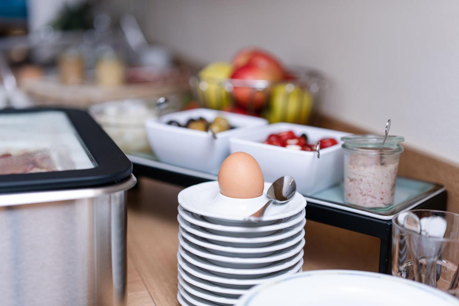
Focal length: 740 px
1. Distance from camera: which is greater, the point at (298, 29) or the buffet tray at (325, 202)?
the point at (298, 29)
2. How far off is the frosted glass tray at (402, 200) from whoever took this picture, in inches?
around 38.7 in
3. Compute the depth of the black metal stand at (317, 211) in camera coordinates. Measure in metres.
around 0.961 m
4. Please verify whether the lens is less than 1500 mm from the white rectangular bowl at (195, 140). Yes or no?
yes
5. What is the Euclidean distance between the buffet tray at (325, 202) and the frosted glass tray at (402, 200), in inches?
around 4.2 in
